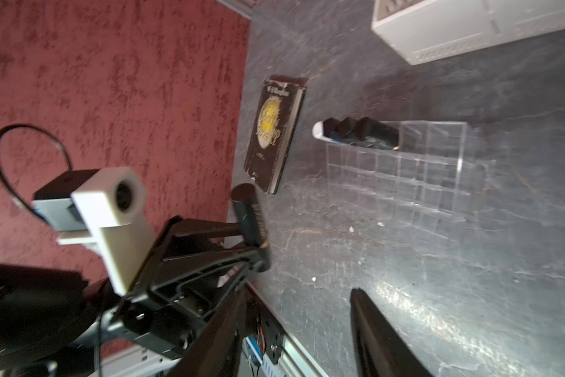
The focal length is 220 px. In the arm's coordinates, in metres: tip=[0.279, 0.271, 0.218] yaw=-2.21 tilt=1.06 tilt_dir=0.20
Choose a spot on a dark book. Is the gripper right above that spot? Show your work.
Dark book: at (282, 94)
Spot straight below the gripper: (457, 258)
Error right in the picture ≈ -0.268 m
Error up in the picture ≈ 0.270 m
Picture right, in the arm's axes = (cos(yaw), sin(yaw)) = (cos(-2.21), sin(-2.21)) = (-0.597, -0.803)
Picture up, in the arm's axes = (-sin(yaw), cos(yaw)) = (0.803, -0.597)
Move = error right * picture right + error up * picture up = -0.268 * (-0.597, -0.803) + 0.270 * (0.803, -0.597) = (0.377, 0.054) m
New position = tip + move = (0.279, 0.271) + (0.377, 0.054) = (0.656, 0.325) m
Length of the move = sqrt(0.377^2 + 0.054^2) = 0.381 m
Lined up (within 0.02 m)? 0.381 >= 0.02, so no
